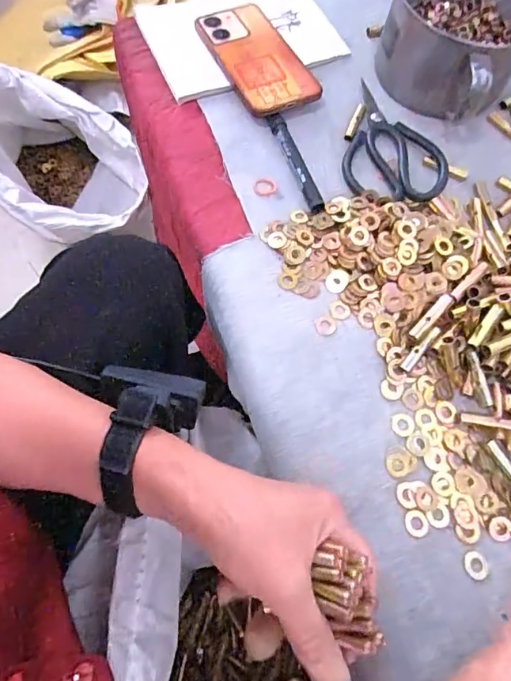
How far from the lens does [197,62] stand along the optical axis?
0.543 meters

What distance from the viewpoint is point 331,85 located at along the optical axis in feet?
1.532

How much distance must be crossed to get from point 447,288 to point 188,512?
0.846 ft

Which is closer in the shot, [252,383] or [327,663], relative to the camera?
[327,663]

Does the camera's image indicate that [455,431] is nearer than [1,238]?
Yes

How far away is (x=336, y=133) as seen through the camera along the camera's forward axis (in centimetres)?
45.5

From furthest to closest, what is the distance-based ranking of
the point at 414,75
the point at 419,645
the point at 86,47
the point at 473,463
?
the point at 86,47
the point at 414,75
the point at 473,463
the point at 419,645

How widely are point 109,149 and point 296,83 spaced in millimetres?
366

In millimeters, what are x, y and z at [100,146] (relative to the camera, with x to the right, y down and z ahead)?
(-237, -298, 695)

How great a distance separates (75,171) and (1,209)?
15.3cm

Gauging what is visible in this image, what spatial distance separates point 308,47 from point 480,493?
459 millimetres

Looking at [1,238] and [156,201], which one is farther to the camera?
[1,238]

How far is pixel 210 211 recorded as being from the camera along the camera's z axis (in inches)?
16.39

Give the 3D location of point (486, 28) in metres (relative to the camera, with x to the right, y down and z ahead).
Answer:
(0.232, -0.317, 0.457)

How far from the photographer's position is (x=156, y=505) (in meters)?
0.294

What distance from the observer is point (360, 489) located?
1.163 feet

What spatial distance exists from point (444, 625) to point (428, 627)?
0.037 ft

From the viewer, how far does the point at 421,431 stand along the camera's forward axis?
1.219ft

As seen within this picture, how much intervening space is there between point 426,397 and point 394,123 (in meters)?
0.266

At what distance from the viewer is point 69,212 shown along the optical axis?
0.665m

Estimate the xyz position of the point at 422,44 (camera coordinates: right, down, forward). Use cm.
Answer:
(15.4, -27.3, 41.7)

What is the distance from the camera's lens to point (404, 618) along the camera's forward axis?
1.085 ft

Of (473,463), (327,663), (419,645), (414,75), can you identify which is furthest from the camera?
(414,75)
